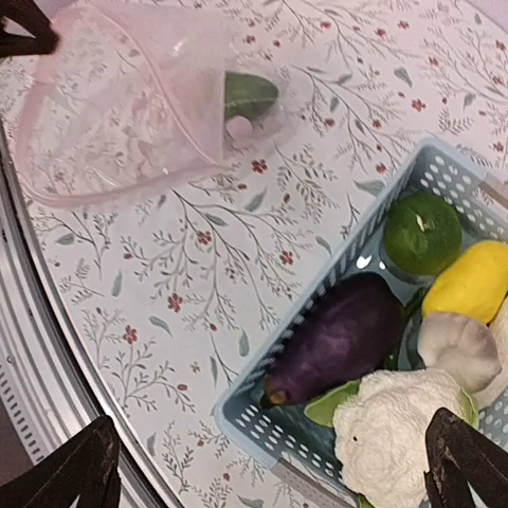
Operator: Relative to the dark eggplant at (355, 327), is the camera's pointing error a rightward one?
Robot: no
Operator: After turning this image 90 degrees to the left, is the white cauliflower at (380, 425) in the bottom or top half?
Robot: top
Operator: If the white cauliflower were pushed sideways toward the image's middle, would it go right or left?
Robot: left
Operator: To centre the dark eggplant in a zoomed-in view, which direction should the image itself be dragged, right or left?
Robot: left
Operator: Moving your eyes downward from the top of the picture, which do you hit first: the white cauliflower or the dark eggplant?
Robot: the dark eggplant
